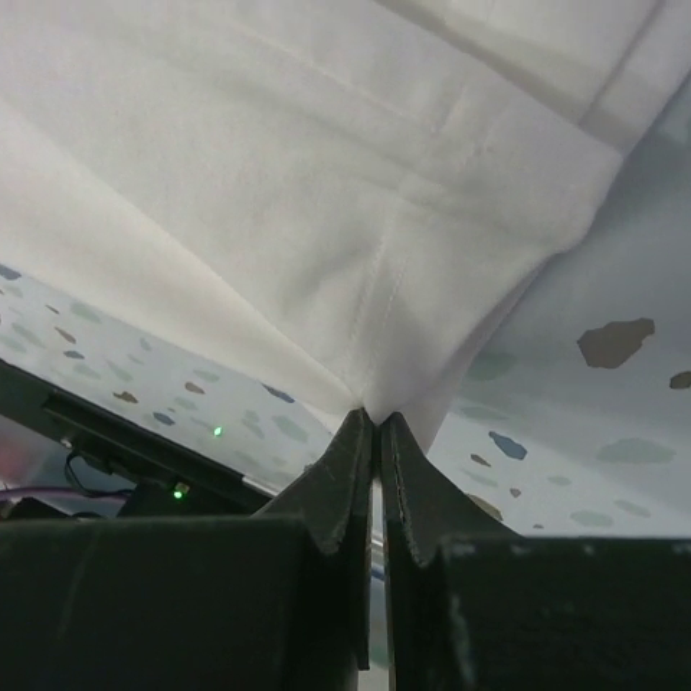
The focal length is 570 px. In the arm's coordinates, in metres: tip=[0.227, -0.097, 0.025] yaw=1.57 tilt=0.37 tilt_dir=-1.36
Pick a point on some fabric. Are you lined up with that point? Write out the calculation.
Fabric: pixel (300, 187)
Going straight down, the gripper lands at: (404, 360)
Gap right in the image ≈ -0.025 m
Gap up in the image ≈ 0.053 m
Image right, in the arm's axes = (cos(yaw), sin(yaw)) = (cos(1.57), sin(1.57)) = (0.001, 1.000)
Image up, in the arm's axes = (-sin(yaw), cos(yaw)) = (-1.000, 0.001)
Move = gap right · image right + gap up · image up = -0.025 · (0.001, 1.000) + 0.053 · (-1.000, 0.001) = (-0.053, -0.025) m
Target = tip + move = (0.227, -0.097) + (-0.053, -0.025) = (0.174, -0.122) m
Distance to move = √((-0.053)² + (-0.025)²) = 0.059 m
Lined up (within 0.02 m)? 0.059 ≥ 0.02, so no
